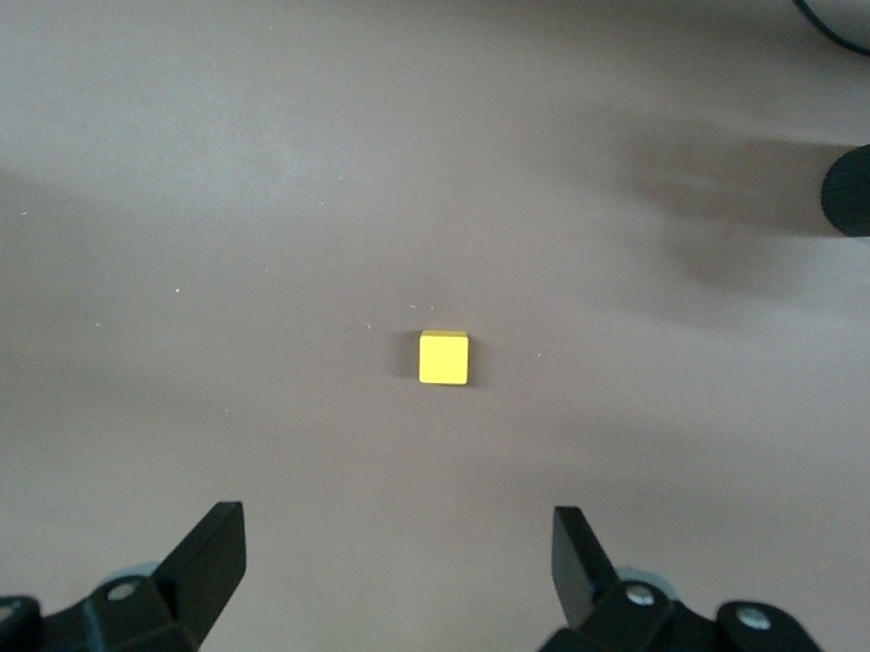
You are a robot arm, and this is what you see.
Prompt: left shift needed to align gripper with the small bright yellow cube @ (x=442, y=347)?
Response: no

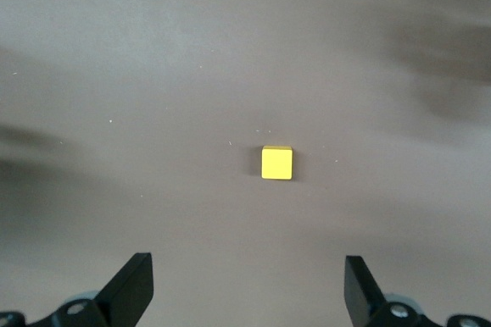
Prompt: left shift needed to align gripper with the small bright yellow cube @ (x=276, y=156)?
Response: no

